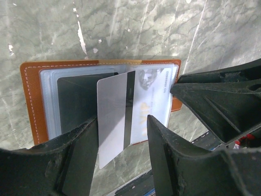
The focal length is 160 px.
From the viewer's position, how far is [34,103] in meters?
0.12

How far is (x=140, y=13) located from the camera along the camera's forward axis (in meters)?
0.14

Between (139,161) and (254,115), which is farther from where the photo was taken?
(139,161)

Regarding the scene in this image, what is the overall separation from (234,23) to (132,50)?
0.17 m

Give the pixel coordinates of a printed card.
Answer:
[155,94]

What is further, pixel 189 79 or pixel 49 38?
pixel 189 79

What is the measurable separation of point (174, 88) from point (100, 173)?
0.14m

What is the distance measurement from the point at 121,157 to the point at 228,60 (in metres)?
0.21

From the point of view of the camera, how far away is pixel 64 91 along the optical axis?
0.413 ft

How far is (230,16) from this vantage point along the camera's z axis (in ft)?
0.68

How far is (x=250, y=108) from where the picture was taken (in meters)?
0.14

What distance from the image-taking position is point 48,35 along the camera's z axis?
114 mm

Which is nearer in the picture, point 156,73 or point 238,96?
point 238,96

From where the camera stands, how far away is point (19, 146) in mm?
135

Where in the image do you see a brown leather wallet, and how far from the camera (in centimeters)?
[30, 102], 12.5 centimeters

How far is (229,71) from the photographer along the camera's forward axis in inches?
6.39

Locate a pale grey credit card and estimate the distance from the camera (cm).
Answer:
(112, 114), 14.2 cm

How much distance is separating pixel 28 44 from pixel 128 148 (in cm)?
15.8

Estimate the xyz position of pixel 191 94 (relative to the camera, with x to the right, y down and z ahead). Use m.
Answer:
(0.065, -0.005, 0.169)

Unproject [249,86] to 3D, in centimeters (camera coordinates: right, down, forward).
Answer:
(9.8, -1.0, 13.0)
